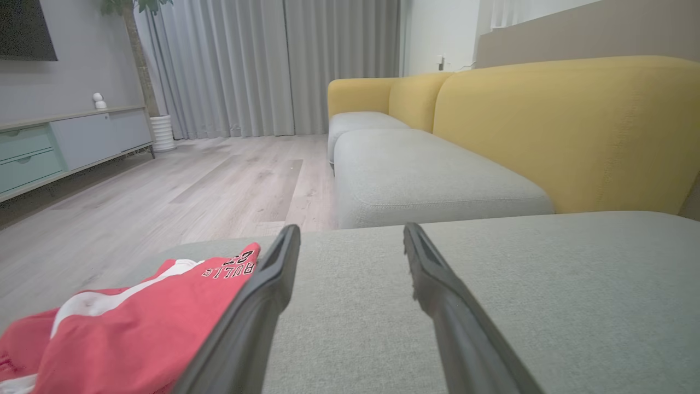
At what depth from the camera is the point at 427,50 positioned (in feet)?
8.165

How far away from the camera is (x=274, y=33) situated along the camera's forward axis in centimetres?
324.0

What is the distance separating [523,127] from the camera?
2.856 ft

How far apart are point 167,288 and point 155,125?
3.259 meters

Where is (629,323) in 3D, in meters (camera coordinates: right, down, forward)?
(0.285, 0.117, 0.255)

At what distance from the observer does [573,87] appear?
0.688 m

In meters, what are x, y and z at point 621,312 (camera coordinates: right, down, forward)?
(0.288, 0.110, 0.268)

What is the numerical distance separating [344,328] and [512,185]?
26.34 inches

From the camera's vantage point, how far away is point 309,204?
4.942 feet

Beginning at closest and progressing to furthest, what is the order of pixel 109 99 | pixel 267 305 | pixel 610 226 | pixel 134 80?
1. pixel 267 305
2. pixel 610 226
3. pixel 109 99
4. pixel 134 80

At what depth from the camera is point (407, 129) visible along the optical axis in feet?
5.172

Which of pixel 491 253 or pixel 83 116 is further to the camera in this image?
pixel 83 116

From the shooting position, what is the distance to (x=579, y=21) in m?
0.965

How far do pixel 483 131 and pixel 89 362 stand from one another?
49.78 inches

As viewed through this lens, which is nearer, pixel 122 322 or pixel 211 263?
pixel 122 322

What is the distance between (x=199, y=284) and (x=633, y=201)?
0.937m

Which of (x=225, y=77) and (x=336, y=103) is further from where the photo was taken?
(x=225, y=77)

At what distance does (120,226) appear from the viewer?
4.260 feet

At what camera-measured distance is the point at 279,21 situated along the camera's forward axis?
3201mm

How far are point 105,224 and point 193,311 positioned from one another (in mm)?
1540

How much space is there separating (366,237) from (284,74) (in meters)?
3.597

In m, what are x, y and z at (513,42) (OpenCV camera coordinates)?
(0.853, -0.868, 1.352)

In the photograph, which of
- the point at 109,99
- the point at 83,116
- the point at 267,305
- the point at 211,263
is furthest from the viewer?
the point at 109,99
